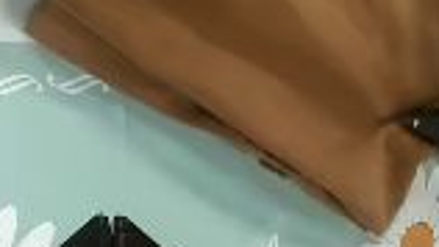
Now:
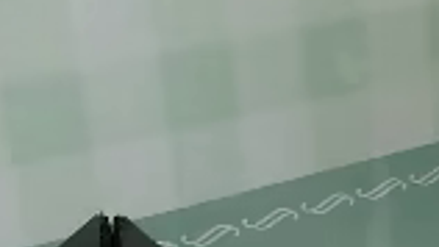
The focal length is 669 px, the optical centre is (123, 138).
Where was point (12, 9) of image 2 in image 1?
out of view
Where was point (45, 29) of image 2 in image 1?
out of view
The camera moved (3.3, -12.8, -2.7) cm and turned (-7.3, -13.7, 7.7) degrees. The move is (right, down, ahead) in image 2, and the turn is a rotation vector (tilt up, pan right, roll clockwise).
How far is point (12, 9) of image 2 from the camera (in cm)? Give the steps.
Match in image 1: out of view, so can't triangulate
Depth ≈ 30.1 cm
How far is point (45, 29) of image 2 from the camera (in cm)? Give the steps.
Match in image 1: out of view, so can't triangulate
Depth ≈ 30.7 cm
